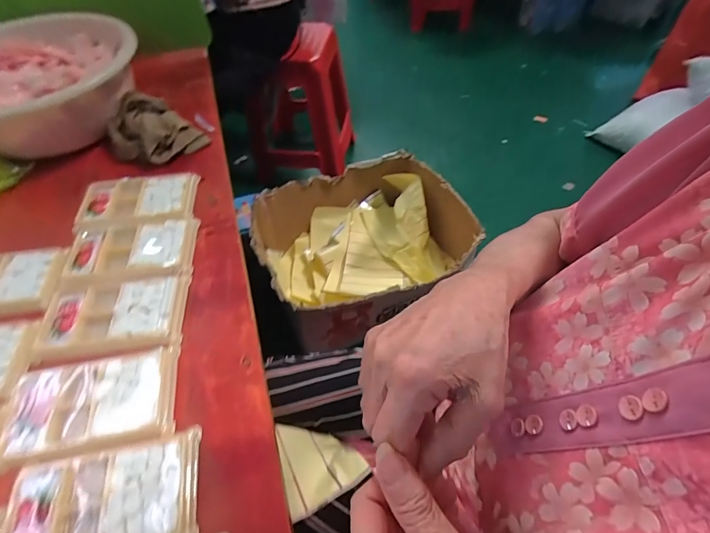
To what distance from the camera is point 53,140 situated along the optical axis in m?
0.48

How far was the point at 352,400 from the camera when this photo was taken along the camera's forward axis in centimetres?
49.5

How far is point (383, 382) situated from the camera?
0.692ft

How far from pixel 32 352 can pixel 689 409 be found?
0.49 m

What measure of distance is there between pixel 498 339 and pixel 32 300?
0.45 metres

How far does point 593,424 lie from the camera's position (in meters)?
0.22

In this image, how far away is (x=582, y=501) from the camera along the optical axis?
0.702ft

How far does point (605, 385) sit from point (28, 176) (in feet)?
2.21

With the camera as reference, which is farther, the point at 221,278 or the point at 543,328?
the point at 221,278

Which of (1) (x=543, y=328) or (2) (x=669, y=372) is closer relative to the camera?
(2) (x=669, y=372)

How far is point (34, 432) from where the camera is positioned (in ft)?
1.02

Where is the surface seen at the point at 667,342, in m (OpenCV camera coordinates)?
(0.172, 0.042, 0.206)

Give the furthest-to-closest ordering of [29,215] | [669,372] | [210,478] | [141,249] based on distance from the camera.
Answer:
1. [29,215]
2. [141,249]
3. [210,478]
4. [669,372]

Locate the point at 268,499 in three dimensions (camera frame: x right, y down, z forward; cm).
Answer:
(-6.6, 17.7, 28.5)

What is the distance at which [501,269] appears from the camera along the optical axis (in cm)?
27.4

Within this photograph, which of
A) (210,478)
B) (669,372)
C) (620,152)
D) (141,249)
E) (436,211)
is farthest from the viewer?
(620,152)

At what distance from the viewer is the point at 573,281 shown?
0.945 feet

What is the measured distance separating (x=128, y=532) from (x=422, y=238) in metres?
0.96

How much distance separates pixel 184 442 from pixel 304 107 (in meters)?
1.42

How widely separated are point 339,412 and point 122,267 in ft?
1.03

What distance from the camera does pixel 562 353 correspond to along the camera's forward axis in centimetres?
26.1

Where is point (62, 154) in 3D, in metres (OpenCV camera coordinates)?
(-0.387, -0.149, 0.497)

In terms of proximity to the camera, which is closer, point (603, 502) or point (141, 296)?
point (603, 502)
